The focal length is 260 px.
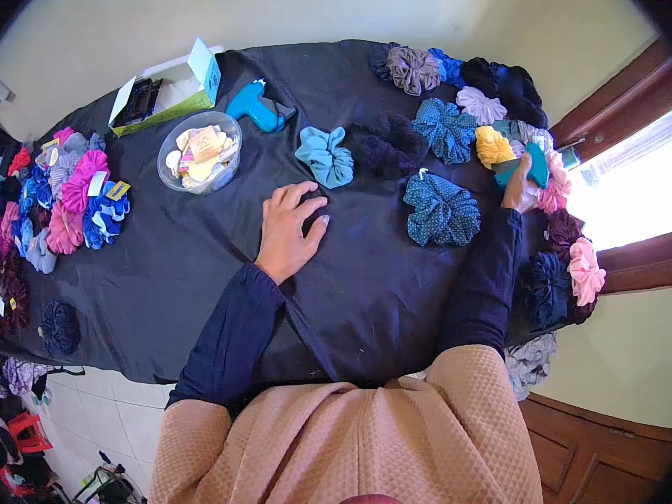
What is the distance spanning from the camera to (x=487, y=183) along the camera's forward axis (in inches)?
17.12

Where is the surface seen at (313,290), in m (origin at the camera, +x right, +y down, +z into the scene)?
(-0.032, 0.056, 0.372)

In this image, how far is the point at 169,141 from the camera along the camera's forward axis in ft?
1.090

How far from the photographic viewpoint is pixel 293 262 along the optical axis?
1.110 ft

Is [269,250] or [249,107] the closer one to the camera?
[269,250]

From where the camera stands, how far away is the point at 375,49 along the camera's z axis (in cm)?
46.5

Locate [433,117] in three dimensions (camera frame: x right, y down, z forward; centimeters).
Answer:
(18.4, -25.4, 41.6)

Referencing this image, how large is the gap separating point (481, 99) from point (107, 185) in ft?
2.663

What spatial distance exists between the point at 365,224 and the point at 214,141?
0.289 m

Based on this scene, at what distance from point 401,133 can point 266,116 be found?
0.763 feet

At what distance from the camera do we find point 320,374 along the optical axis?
0.358 metres

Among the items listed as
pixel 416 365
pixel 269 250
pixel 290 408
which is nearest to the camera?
pixel 290 408

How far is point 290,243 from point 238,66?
0.449 m

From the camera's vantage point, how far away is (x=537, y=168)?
369mm

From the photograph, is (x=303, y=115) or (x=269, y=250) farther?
(x=303, y=115)

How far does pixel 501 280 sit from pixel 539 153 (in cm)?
28.1

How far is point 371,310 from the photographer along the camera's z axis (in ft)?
1.240

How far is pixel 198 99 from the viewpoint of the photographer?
1.221 feet

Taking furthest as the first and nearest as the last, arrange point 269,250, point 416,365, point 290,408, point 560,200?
point 560,200 > point 416,365 > point 269,250 > point 290,408

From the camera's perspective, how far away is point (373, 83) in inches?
18.19

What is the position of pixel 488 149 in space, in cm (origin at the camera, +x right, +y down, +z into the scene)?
(30.2, -20.4, 41.9)

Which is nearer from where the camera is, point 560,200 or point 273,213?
point 273,213

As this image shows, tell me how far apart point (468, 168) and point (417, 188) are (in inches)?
5.91
